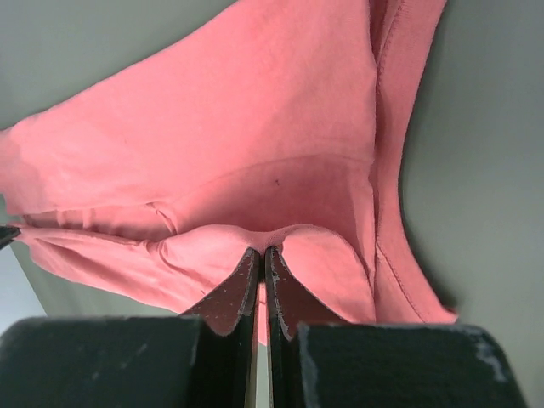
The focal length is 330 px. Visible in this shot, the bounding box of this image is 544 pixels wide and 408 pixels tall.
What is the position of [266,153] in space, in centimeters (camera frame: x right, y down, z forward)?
(-0.4, -3.5, 22.0)

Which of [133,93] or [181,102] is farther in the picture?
[133,93]

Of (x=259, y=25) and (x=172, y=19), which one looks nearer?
(x=259, y=25)

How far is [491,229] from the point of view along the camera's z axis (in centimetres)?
17.2

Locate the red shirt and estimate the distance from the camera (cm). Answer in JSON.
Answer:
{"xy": [256, 153], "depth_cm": 22.4}

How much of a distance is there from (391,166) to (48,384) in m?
0.178

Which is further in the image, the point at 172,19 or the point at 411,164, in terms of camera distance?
the point at 172,19

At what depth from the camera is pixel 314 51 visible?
173 mm

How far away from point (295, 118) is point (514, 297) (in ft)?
0.519

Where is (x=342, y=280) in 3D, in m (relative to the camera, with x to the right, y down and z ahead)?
(0.049, 0.050, 0.229)

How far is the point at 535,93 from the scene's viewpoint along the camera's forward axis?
14.0cm

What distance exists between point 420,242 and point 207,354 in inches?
7.41

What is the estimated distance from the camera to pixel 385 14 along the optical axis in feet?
0.495

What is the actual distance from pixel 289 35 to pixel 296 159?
2.77 inches

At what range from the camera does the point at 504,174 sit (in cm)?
15.9

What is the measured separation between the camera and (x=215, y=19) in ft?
0.660

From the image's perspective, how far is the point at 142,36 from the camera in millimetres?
246

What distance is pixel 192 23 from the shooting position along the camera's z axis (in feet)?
0.715
